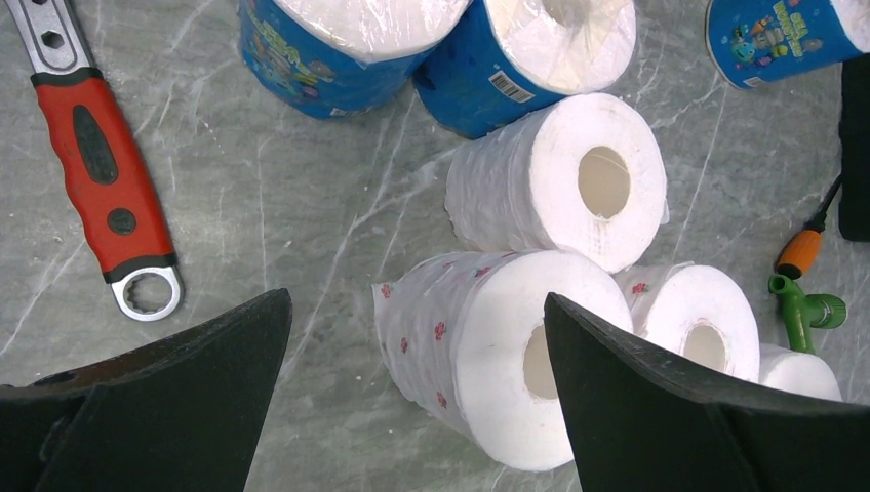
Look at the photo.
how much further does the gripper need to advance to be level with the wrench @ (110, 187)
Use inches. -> 3.3 inches.
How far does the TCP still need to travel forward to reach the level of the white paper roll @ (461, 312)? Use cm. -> 2.5 centimetres.
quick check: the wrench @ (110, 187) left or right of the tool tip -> Left.
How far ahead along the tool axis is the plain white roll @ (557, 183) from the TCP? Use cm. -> 9.5 centimetres.
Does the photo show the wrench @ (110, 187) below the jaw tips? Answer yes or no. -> No.
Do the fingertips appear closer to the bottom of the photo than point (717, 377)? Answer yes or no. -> No.
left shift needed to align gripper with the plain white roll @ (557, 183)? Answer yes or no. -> No.
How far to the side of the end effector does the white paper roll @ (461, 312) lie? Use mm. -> Right 18 millimetres.
